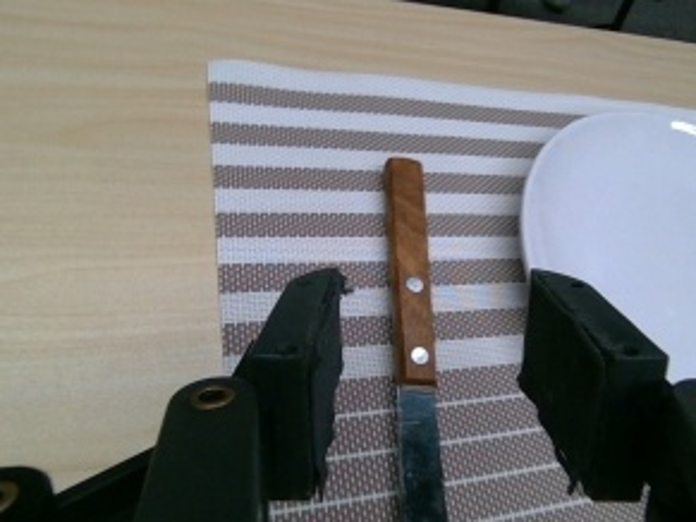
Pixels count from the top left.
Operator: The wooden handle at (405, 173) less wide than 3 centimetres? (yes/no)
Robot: Yes.
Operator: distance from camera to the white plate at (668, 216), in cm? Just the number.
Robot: 24.9
